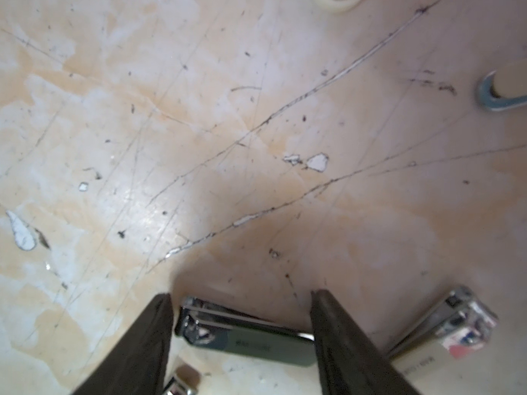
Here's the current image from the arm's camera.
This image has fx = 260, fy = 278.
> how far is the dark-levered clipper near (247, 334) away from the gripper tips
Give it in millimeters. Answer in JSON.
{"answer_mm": 7}
